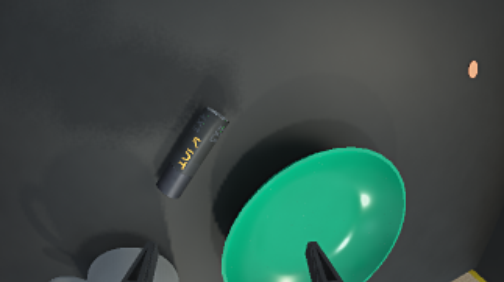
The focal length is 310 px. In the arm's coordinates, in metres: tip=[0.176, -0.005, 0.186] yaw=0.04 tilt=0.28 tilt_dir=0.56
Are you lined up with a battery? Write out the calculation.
Battery: pixel (192, 153)
Going straight down, the gripper lands at: (199, 163)
Offset right in the picture ≈ -0.005 m
Offset up in the picture ≈ 0.009 m
Picture right, in the arm's axes = (cos(yaw), sin(yaw)) = (cos(0.04), sin(0.04)) = (0.999, 0.040)
Picture up, in the arm's axes = (-sin(yaw), cos(yaw)) = (-0.040, 0.999)
Move = offset right × picture right + offset up × picture up = -0.005 × (0.999, 0.040) + 0.009 × (-0.040, 0.999) = (-0.005, 0.009) m
New position = tip + move = (0.176, -0.005) + (-0.005, 0.009) = (0.171, 0.004) m
Length of the move = √((-0.005)² + 0.009²) = 0.010 m
Lined up (within 0.02 m)? 0.010 < 0.02, so yes
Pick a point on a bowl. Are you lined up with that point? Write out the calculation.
Bowl: pixel (320, 211)
Going straight down, the gripper lands at: (199, 163)
Offset right in the picture ≈ 0.116 m
Offset up in the picture ≈ -0.069 m
Picture right, in the arm's axes = (cos(yaw), sin(yaw)) = (cos(0.04), sin(0.04)) = (0.999, 0.040)
Picture up, in the arm's axes = (-sin(yaw), cos(yaw)) = (-0.040, 0.999)
Move = offset right × picture right + offset up × picture up = 0.116 × (0.999, 0.040) + (-0.069) × (-0.040, 0.999) = (0.119, -0.064) m
New position = tip + move = (0.176, -0.005) + (0.119, -0.064) = (0.295, -0.069) m
Length of the move = √(0.119² + (-0.064)²) = 0.135 m
Lined up (within 0.02 m)? 0.135 ≥ 0.02, so no
